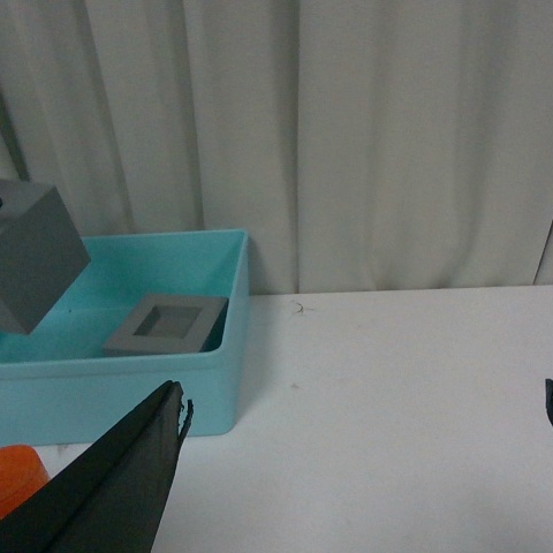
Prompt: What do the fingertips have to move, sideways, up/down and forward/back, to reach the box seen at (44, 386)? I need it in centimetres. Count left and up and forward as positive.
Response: 22.5, -18.6, 19.8

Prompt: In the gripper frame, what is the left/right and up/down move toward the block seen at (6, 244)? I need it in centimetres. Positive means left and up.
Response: 21.3, -6.0

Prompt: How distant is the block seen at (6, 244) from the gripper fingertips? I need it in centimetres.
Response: 29.7

